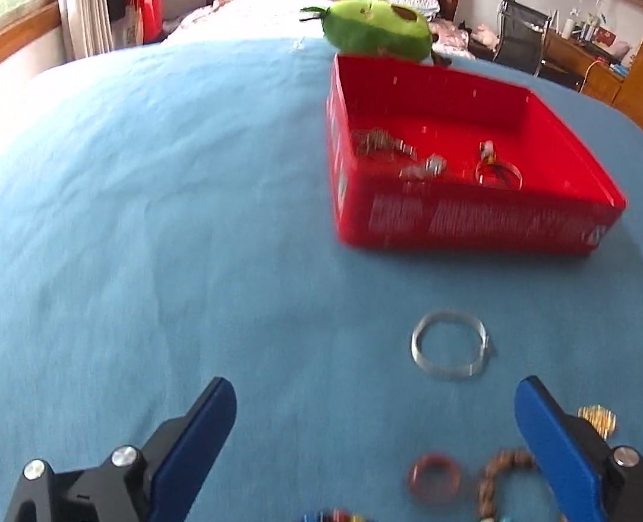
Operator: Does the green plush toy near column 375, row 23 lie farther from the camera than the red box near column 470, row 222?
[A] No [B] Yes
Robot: [B] Yes
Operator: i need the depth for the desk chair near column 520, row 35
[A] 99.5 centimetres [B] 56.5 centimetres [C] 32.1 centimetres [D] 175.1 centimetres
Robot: [D] 175.1 centimetres
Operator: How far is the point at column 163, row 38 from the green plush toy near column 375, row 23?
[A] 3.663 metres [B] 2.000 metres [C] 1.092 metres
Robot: [B] 2.000 metres
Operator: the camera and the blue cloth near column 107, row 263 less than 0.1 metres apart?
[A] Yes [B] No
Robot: [B] No
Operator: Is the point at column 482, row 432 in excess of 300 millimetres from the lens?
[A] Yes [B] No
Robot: [B] No
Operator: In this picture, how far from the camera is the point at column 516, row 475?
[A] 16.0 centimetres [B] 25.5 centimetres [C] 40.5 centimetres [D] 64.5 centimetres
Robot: [A] 16.0 centimetres
